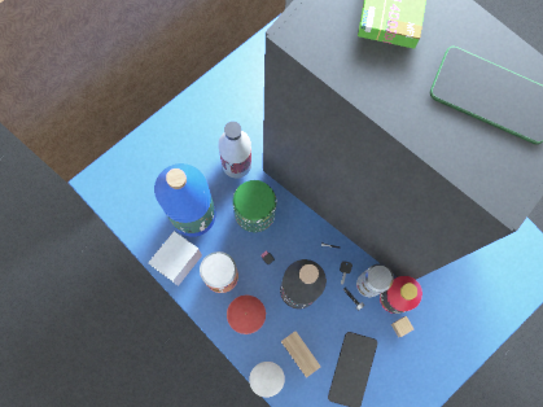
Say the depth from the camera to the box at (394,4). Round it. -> 0.9 m.
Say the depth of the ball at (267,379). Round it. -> 1.3 m.
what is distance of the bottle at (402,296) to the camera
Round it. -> 1.3 m.
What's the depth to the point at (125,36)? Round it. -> 1.4 m.
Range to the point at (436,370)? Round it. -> 1.4 m.
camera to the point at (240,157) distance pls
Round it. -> 1.4 m.
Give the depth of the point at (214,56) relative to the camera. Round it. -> 1.8 m.
